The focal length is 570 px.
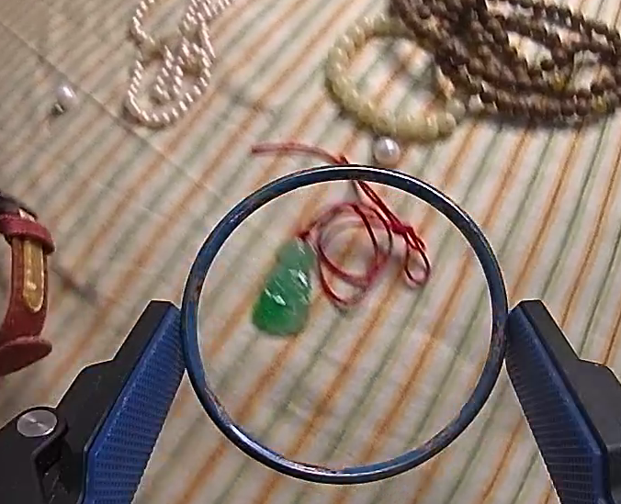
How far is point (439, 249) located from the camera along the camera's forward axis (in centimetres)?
18.0

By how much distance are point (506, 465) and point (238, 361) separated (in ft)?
0.28

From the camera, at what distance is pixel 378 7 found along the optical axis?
226 millimetres

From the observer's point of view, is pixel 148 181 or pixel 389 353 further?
pixel 148 181

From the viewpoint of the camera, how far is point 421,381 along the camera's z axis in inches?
6.47

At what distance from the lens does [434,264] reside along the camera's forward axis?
0.18m

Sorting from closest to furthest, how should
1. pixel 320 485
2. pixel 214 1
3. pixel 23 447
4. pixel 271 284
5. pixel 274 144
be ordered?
1. pixel 23 447
2. pixel 320 485
3. pixel 271 284
4. pixel 274 144
5. pixel 214 1

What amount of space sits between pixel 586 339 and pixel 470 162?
2.89 inches

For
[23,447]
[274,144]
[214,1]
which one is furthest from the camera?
[214,1]

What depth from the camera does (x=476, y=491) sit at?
15.0cm

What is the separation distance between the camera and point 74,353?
17.1 cm

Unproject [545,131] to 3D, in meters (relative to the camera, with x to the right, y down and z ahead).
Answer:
(0.087, -0.043, 0.194)

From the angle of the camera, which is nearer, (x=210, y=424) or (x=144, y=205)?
(x=210, y=424)

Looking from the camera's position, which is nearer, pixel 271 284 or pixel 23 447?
pixel 23 447

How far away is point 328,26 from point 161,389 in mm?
169

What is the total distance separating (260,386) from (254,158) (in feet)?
0.26

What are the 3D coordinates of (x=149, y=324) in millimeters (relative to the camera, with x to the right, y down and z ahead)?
(-32, 15, 110)

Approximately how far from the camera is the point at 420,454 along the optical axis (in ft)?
0.36

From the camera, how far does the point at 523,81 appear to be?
7.55 inches

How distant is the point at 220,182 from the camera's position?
0.19 m

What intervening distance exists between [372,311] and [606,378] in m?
0.09

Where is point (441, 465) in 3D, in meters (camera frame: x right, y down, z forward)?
(0.037, 0.064, 0.154)

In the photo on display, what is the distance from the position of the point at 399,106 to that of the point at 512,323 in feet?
0.37
